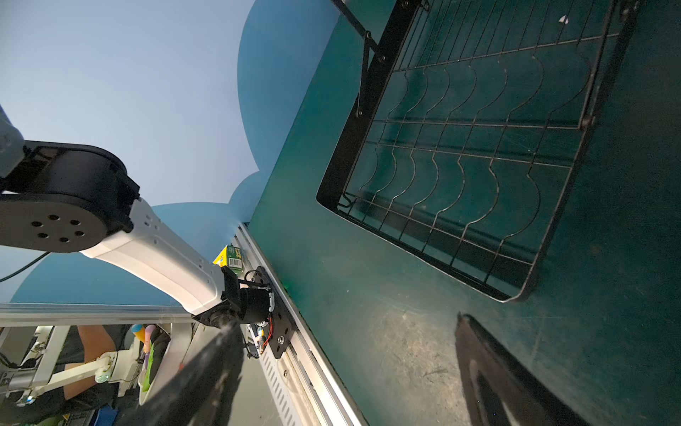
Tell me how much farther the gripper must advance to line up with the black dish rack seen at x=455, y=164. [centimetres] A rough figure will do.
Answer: 23 centimetres
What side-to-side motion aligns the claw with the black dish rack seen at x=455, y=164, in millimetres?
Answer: 150 millimetres right
